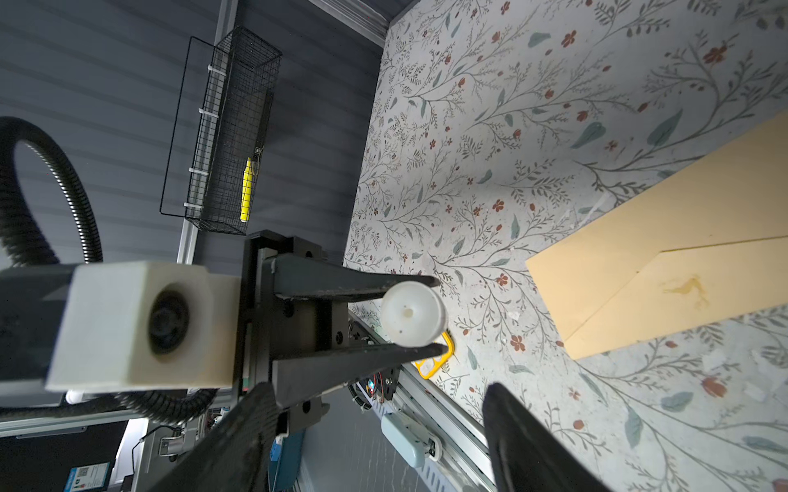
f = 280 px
Prompt: Could you estimate how far the envelope at pixel (679, 262) is from the fingertips of the gripper?
Response: Approximately 286 mm

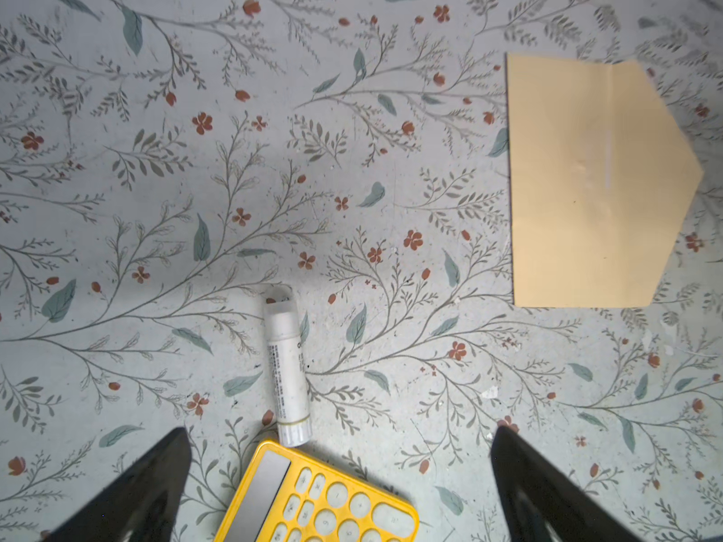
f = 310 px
Prompt: Could you estimate how far the white glue stick at pixel (281, 309) is from the fingertips of the gripper?
Response: Approximately 143 mm

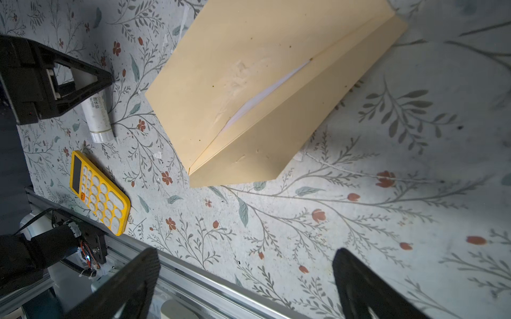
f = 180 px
Prompt: Could you estimate how far the white glue stick at pixel (93, 105) is from the fingertips of the gripper?
Response: Approximately 280 mm

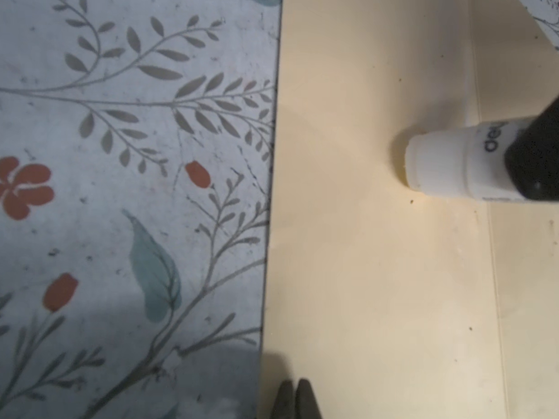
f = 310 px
Prompt: Could you estimate how far the envelope at pixel (427, 298) is from the fingertips of the gripper?
Response: Approximately 68 mm

